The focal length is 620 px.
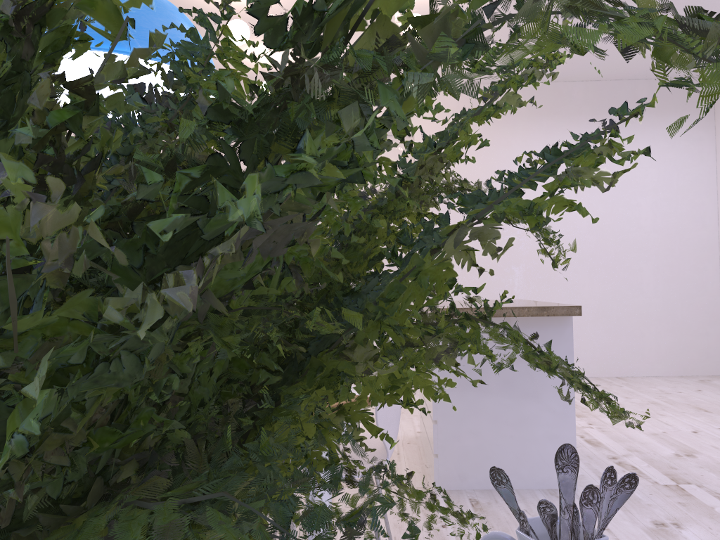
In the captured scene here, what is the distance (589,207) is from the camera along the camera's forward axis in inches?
242

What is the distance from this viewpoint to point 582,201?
242 inches

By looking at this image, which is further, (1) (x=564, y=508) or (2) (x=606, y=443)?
(2) (x=606, y=443)

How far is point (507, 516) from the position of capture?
2.54m

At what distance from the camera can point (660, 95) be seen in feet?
20.2

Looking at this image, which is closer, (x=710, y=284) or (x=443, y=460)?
(x=443, y=460)

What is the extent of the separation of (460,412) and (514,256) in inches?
140

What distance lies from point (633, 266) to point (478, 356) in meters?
3.91

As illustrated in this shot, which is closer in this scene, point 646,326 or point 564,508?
point 564,508

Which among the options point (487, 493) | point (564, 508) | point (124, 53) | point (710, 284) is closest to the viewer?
point (564, 508)

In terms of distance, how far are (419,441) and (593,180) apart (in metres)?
3.73

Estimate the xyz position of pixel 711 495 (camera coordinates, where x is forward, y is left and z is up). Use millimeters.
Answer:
(2735, -1541, -988)

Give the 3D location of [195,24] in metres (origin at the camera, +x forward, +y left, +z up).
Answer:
(4.68, 1.24, 1.84)

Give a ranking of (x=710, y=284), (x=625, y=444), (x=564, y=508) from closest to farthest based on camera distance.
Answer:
1. (x=564, y=508)
2. (x=625, y=444)
3. (x=710, y=284)

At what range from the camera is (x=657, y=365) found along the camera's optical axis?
609cm

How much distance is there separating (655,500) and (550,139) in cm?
422

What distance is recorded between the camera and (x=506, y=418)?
2.87 meters

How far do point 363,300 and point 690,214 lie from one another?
266 inches

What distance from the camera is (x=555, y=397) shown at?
2.87 metres

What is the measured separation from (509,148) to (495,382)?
384 cm

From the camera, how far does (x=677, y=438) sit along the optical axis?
12.2 ft

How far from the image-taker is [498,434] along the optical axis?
113 inches

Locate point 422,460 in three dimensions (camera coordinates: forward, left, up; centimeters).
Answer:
(337, -34, -103)
